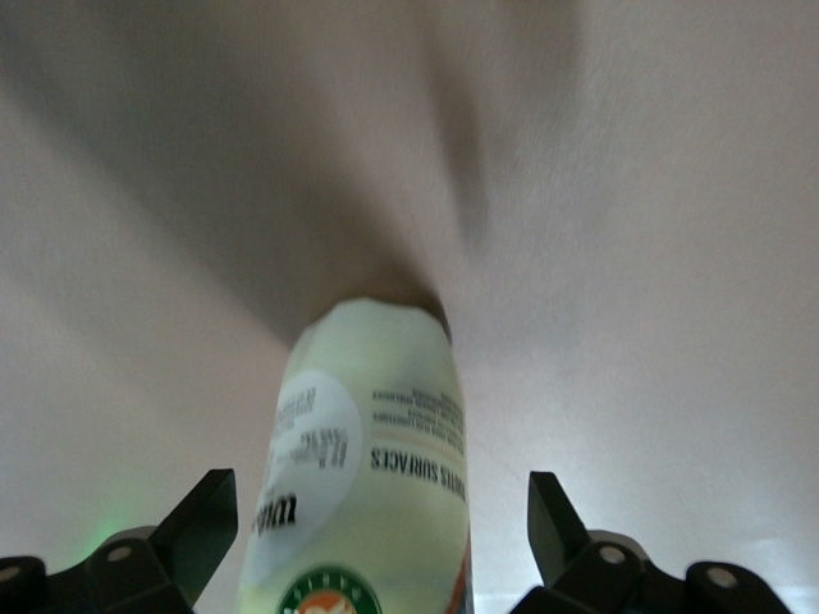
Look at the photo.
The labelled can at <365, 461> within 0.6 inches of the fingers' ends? No.
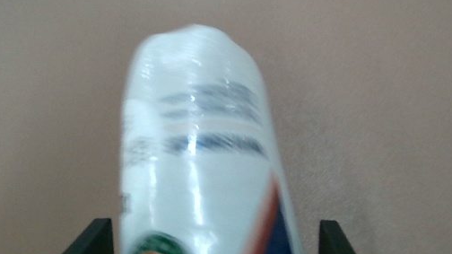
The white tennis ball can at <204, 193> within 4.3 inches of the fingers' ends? Yes.
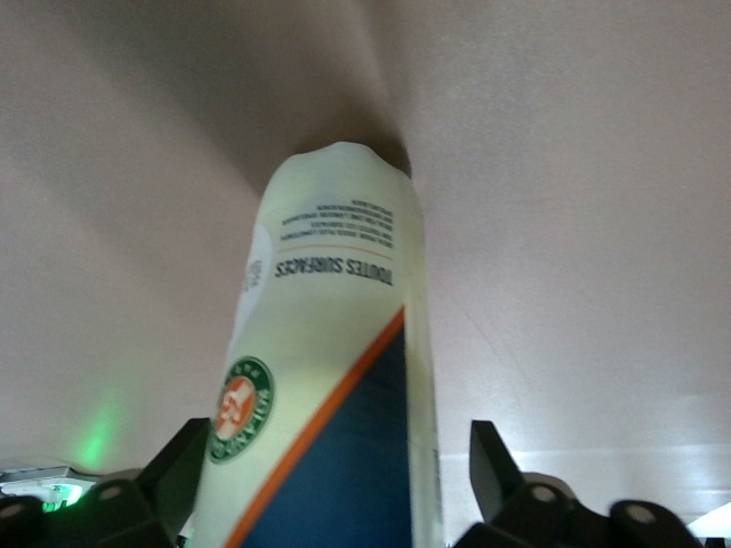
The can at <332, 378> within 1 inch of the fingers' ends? No.
